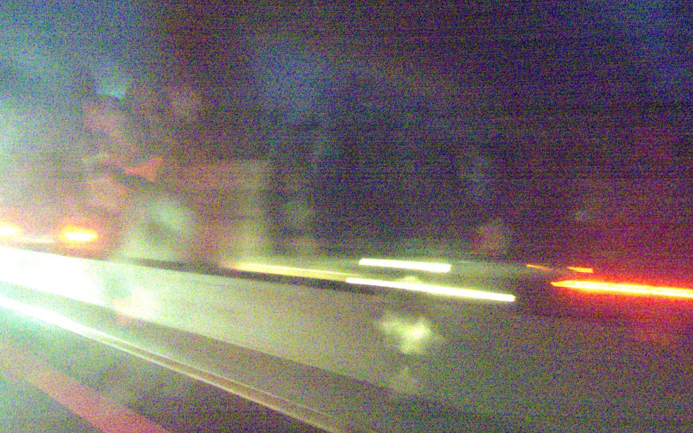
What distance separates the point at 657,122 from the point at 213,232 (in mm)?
44621

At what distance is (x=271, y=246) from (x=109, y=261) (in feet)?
120

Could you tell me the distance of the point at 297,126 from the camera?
49.9 meters

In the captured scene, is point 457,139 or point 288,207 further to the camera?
point 288,207

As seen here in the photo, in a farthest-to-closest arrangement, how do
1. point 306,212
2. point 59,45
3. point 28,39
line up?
point 306,212
point 59,45
point 28,39

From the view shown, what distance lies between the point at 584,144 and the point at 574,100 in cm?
353

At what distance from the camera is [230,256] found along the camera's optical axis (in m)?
6.11

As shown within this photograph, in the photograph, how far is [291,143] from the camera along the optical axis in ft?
162

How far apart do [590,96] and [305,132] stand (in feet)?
114

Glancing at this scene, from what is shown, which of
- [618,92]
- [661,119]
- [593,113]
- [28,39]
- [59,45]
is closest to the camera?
[28,39]

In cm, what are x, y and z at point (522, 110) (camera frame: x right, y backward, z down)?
(533, -1469, -313)

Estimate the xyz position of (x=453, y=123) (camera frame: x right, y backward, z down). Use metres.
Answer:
(9.50, -42.80, -8.05)

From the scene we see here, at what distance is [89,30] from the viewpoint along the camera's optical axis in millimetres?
1233

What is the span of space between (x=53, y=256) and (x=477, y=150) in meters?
37.5

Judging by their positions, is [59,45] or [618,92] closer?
[59,45]

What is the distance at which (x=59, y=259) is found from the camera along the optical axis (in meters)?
7.08

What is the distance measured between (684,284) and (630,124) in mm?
19178

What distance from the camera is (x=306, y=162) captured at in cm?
5639

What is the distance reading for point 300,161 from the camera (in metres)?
51.1

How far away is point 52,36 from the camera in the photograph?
1228mm

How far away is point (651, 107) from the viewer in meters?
19.3

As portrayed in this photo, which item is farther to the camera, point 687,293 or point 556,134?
point 556,134

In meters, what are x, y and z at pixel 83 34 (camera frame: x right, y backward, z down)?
(-0.70, -1.25, -0.47)
